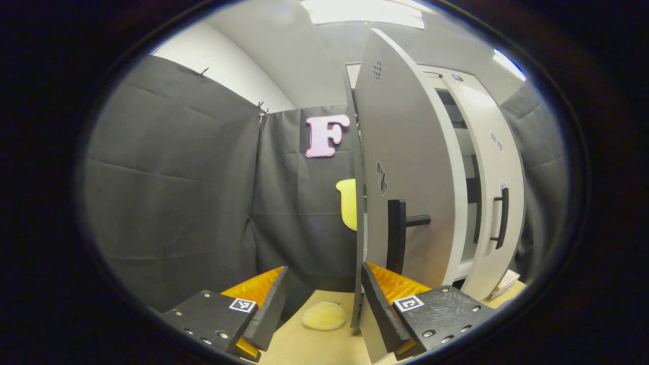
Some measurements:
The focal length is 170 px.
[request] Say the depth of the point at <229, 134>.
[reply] 0.831 m
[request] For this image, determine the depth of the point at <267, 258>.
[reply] 0.844 m
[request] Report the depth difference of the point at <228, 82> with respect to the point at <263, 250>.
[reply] 0.253 m
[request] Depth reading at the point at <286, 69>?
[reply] 1.786 m
